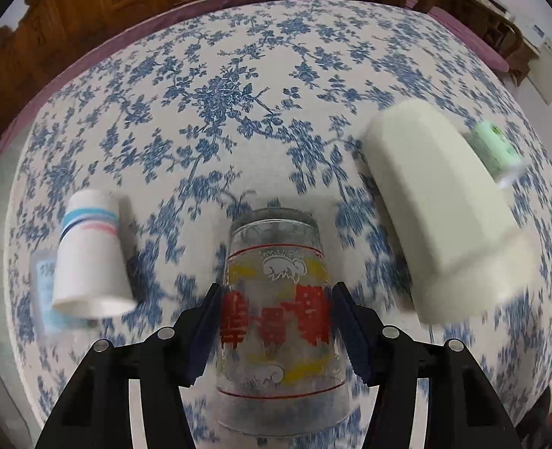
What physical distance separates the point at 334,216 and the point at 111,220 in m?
0.168

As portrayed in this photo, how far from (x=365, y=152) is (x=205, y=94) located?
6.90 inches

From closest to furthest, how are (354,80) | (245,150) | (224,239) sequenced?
1. (224,239)
2. (245,150)
3. (354,80)

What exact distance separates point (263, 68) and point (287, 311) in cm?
24.9

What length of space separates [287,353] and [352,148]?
0.166m

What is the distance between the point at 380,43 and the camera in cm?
24.3

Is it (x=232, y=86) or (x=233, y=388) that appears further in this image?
(x=232, y=86)

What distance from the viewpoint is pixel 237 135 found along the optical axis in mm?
194

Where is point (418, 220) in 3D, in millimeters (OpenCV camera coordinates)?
(78, -2, 110)

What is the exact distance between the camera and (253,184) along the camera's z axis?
0.179 m

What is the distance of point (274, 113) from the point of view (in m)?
0.199

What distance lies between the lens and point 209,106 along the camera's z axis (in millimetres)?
207

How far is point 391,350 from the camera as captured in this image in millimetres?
67

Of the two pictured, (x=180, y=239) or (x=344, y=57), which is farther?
(x=344, y=57)

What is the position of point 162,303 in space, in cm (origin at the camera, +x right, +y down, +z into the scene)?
(-8.6, 5.9, 15.5)

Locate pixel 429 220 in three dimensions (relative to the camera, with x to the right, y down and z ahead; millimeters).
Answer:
(81, -3, 104)

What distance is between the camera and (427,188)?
0.105 m

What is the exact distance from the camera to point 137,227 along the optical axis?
17.3 centimetres

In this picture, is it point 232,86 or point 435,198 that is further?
point 232,86

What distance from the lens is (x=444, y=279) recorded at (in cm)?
9.2

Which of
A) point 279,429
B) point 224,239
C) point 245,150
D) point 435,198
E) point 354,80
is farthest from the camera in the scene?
point 354,80

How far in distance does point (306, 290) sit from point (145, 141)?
21.0 centimetres

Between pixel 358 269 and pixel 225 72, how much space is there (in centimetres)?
24.6
